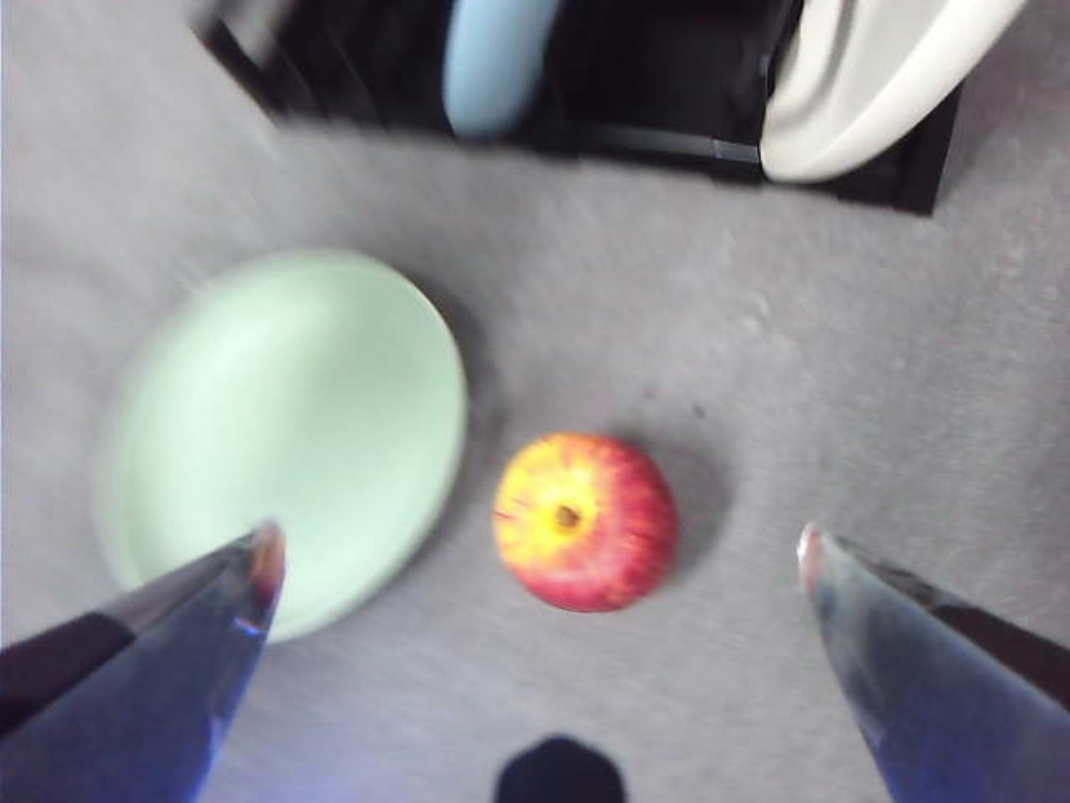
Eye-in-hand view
For the apple, is its width over 3 centimetres? yes
Please tell me the depth of the apple as seen from the camera. (Unit: centimeters) Round it. Answer in a sentence. The camera's distance to the apple comes out to 27 centimetres.
From where this photo was taken, how far away is the plate seen at (298, 397) in centimeters? Round it. Use a full sentence. The plate seen at (298, 397) is at a depth of 40 centimetres.
How far is the plate seen at (298, 397) located from the apple seen at (585, 511) in centimeters? Round it. Use a full sentence. The distance of the plate seen at (298, 397) from the apple seen at (585, 511) is about 20 centimetres.
